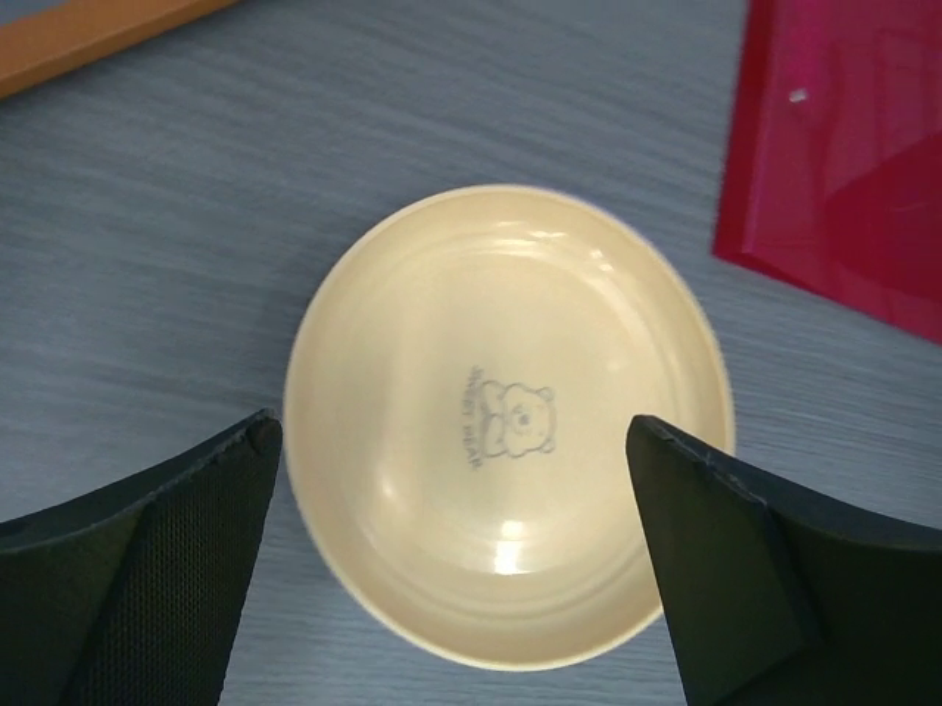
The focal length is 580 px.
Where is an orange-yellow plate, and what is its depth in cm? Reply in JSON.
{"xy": [508, 427], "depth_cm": 25.9}
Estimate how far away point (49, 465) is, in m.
0.216
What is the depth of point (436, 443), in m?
0.249
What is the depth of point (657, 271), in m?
0.268
